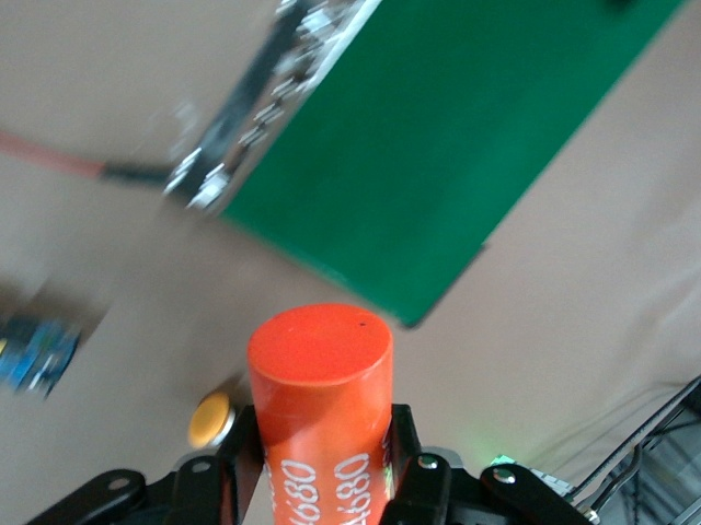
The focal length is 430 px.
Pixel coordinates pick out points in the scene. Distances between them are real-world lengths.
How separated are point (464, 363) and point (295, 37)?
335 mm

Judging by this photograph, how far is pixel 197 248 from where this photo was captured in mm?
290

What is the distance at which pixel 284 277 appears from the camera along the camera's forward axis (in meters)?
0.320

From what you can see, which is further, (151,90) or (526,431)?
(526,431)

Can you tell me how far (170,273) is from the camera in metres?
0.291

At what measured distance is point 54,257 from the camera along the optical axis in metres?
0.263

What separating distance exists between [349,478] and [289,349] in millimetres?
42

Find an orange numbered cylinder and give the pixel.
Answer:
[320, 383]

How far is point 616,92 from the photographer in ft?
1.140

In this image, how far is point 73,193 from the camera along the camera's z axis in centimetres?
25.1

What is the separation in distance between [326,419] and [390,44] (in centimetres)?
17.9

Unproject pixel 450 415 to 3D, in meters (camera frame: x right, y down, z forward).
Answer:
(0.105, 0.160, 0.457)

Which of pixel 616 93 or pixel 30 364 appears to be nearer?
pixel 30 364

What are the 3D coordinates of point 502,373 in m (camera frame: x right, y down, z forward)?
(0.160, 0.115, 0.455)

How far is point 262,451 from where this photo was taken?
152 mm

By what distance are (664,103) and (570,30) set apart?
205 millimetres

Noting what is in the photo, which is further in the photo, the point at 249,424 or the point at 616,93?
the point at 616,93

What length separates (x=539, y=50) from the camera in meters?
0.232
